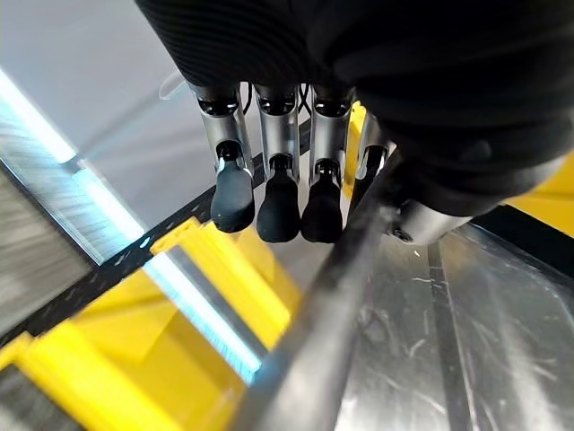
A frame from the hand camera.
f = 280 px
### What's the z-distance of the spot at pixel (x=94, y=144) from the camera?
37.2 in

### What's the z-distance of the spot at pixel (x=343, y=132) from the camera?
5.6 in

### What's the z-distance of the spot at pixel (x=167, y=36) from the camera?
2.7 in

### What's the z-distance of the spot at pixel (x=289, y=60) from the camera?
2.9 in

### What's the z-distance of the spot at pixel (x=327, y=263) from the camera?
3.1 in

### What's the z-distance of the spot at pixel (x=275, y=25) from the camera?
2.5 in

